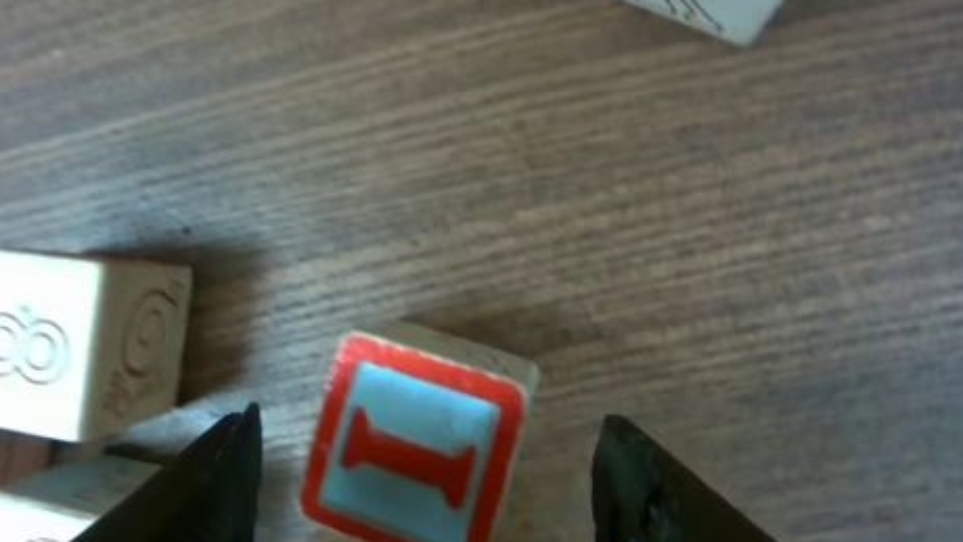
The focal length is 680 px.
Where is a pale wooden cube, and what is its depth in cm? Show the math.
Position in the image: (68, 335)
Edges: (53, 439), (76, 256)
Size in the image = √((76 − 53)² + (439 − 256)²) = 184 px
Actual size ≈ 3.1 cm
Depth = focal length × actual size / size in the image = 680 × 3.1 / 184 = 11.5 cm
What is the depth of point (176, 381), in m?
0.14
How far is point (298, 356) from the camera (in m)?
0.14
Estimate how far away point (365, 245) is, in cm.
14.0
